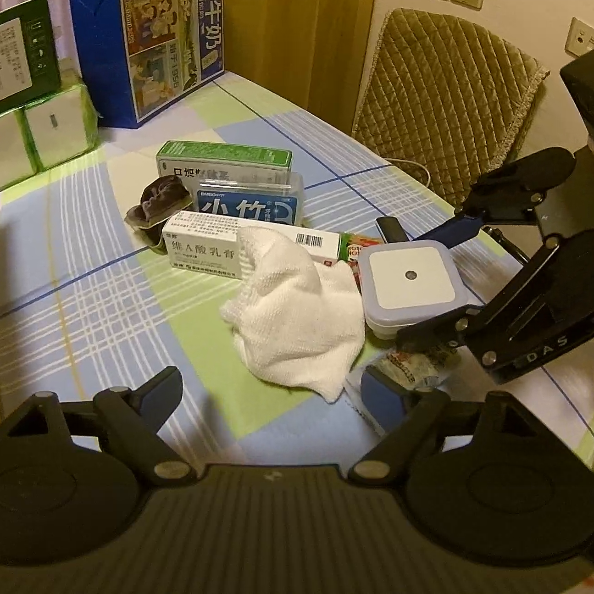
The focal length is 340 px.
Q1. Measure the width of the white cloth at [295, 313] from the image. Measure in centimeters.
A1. 8.2 centimeters

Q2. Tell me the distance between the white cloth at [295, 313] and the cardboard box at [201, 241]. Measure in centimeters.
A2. 9.5 centimeters

